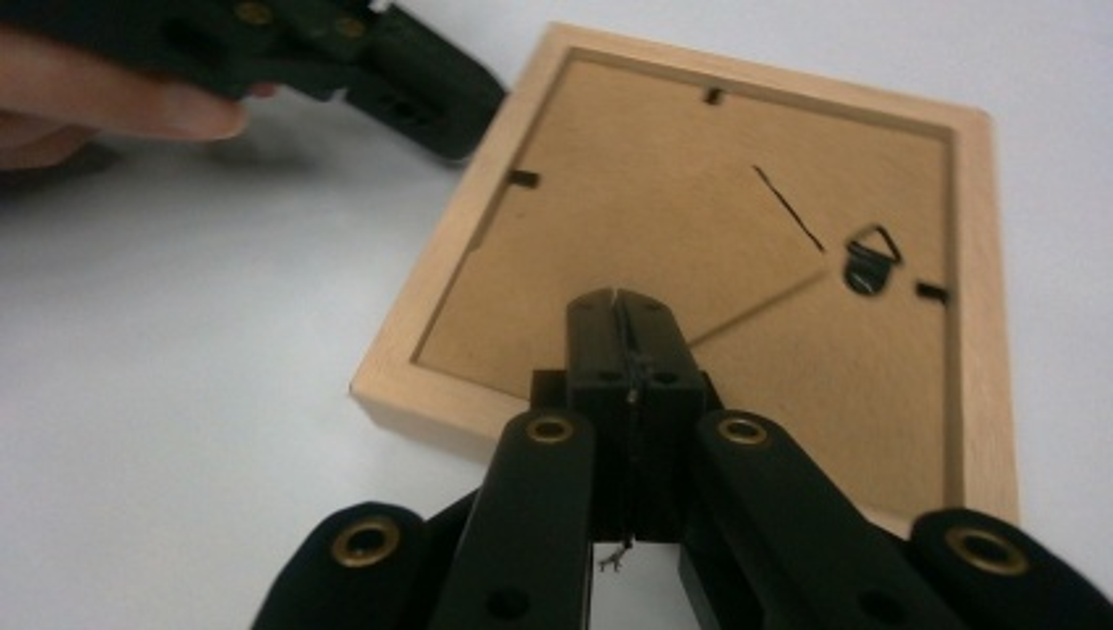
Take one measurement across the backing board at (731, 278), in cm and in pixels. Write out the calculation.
True span ≈ 11.6 cm
Edge pixels: (439, 225), (1007, 329)
Span in the image = √((1007 - 439)² + (329 - 225)²) = 577 px
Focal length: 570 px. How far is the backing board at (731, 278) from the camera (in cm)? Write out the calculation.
Distance = focal length · true span / span in the image = 570 · 11.6 / 577 = 11.5 cm
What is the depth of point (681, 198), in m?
0.12
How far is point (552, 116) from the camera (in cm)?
14.9
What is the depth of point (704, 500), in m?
0.07
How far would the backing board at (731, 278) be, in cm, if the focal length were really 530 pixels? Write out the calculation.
Distance = focal length · true span / span in the image = 530 · 11.6 / 577 = 10.7 cm
